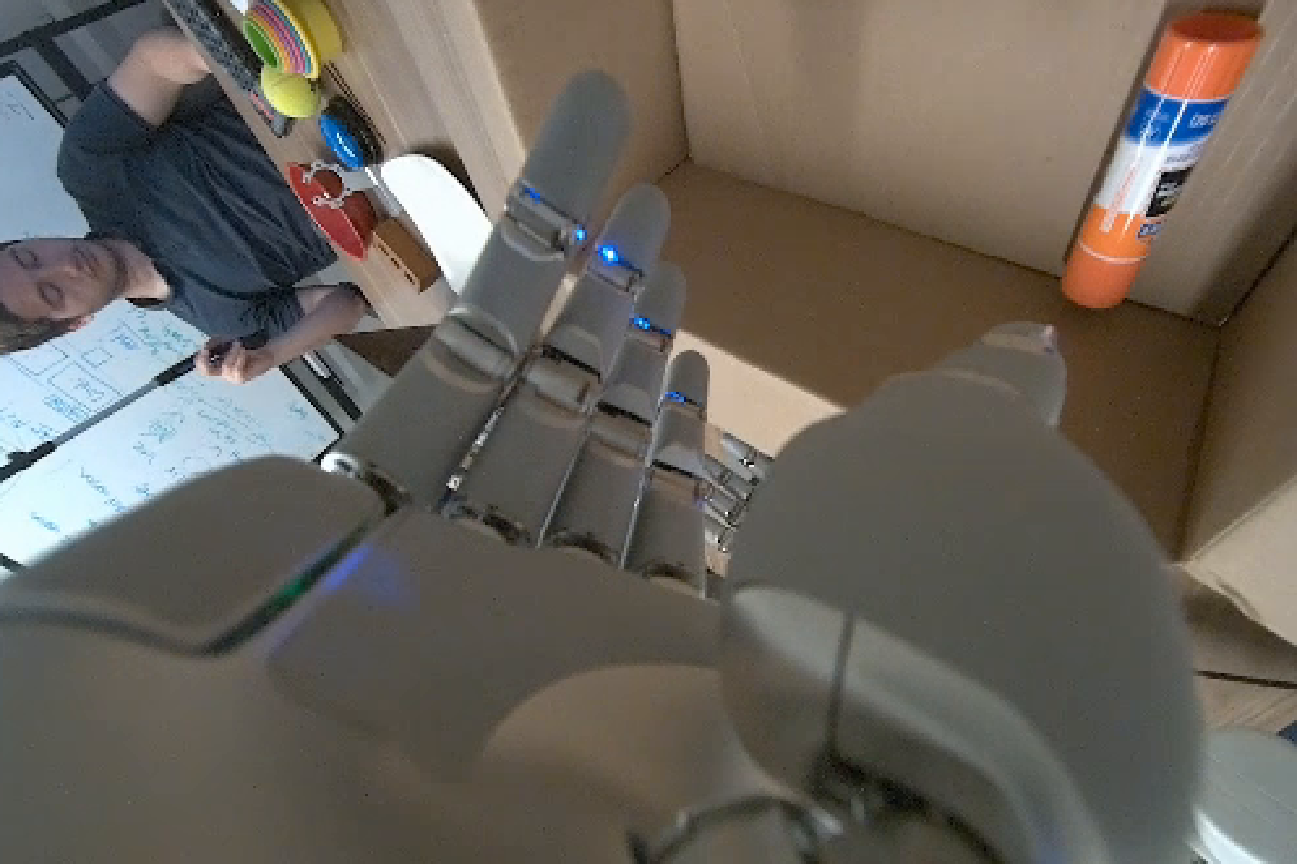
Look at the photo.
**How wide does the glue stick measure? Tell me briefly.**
The glue stick is approximately 2.9cm in width.

